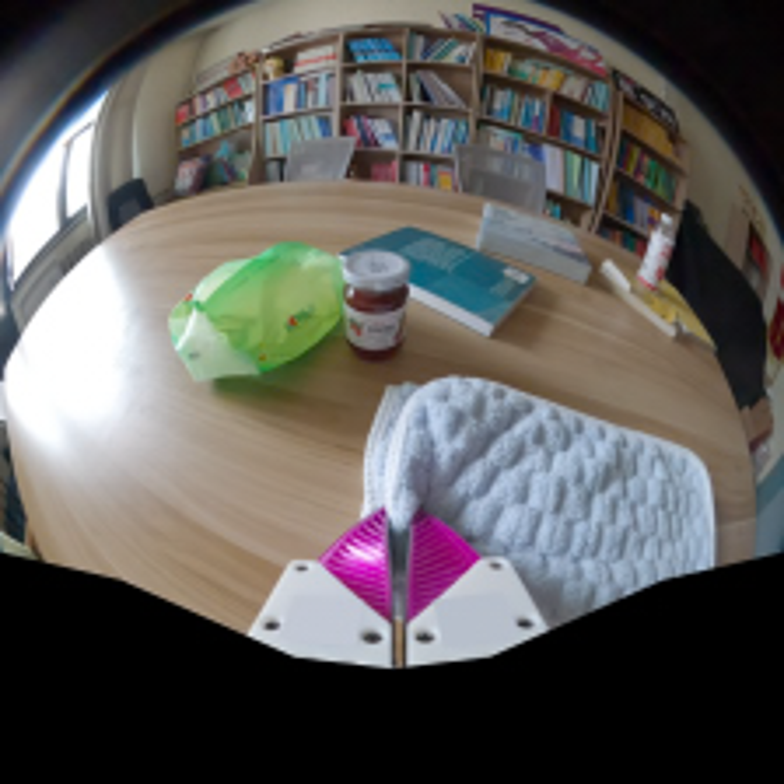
| true length of the small jar located at (376, 281) | 0.10 metres |
| closer to viewer the teal book located at (470, 288) vs the green bag located at (250, 316) | the green bag |
| the small jar located at (376, 281) est. width | 0.05 metres |
| sensor-to-small jar located at (376, 281) distance | 0.23 metres |
